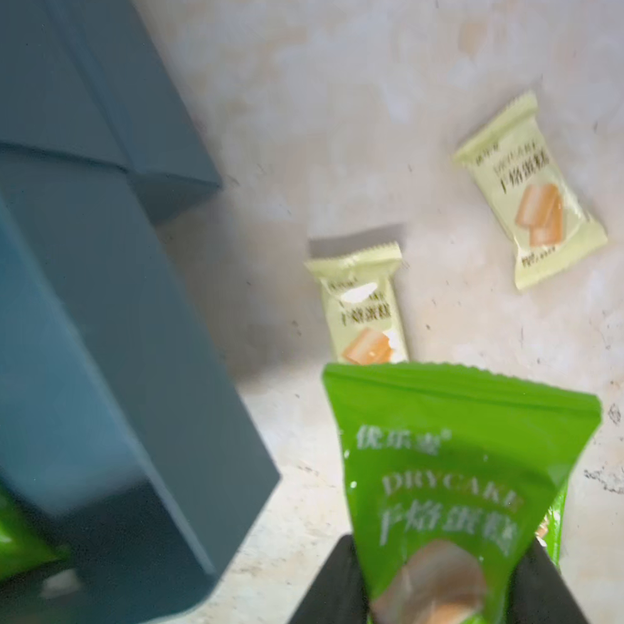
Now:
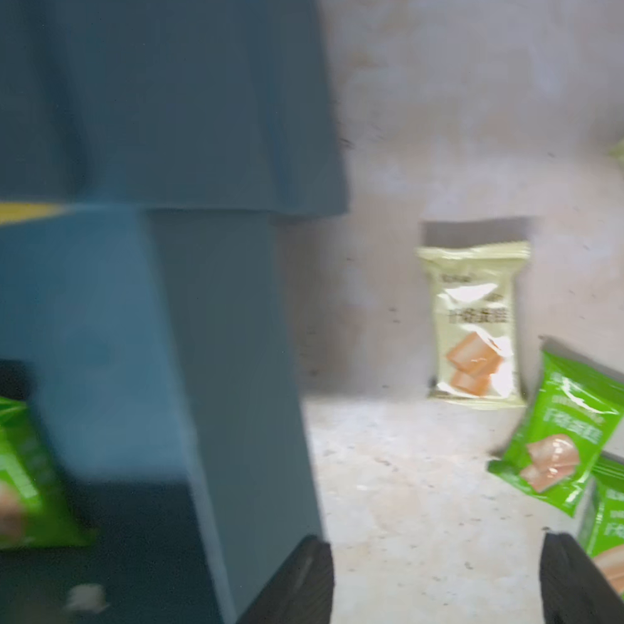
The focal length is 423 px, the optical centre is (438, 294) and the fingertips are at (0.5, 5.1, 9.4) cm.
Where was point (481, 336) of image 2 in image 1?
[371, 332]
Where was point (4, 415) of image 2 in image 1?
out of view
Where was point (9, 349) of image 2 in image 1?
out of view
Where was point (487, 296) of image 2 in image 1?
[371, 295]
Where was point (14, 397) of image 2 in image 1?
out of view
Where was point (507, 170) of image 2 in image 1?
[375, 186]
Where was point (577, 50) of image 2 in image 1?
[417, 81]
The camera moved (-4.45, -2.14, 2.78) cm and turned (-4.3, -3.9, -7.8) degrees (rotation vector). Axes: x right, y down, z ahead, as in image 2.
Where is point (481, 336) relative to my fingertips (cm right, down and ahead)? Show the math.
Same point in image 1: (371, 332)
Lens distortion: small
With the camera's turn undone = (371, 332) rotated by (4.3, 3.9, 7.8) degrees = (398, 293)
Shift in x = 398 - 481 = -83 px
Pixels from centre = 398 - 438 = -40 px
Depth = (focal length × move right - pixels from centre × move ahead) / shift = (423 × (-4.45) - (-40) × 2.78) / (-83) = (-1882.35 - (-111.2)) / (-83) = -1771.15 / (-83) = 21.3 cm
Right of the camera = (x - centre x) × depth / focal length = (481 - 438) × 21.3 / 423 = 2.2 cm
Down from the camera = (y - centre y) × depth / focal length = (336 - 294) × 21.3 / 423 = 2.1 cm
From the fingertips = (right, down, depth) - fingertips = (2.2, 2.1, 21.3) - (0.5, 5.1, 9.4) = (1.7, -3.0, 11.9) cm
Between the fingers? no
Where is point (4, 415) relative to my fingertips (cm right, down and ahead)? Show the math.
Same point in image 1: out of view, so can't triangulate
Estimated depth ≈ 19.4 cm
Right of the camera ≈ -20.1 cm
Down from the camera ≈ 5.2 cm
From the fingertips = (right, down, depth) - fingertips = (-20.1, 5.2, 19.4) - (0.5, 5.1, 9.4) = (-20.6, 0.1, 10.0) cm
Between the fingers? no
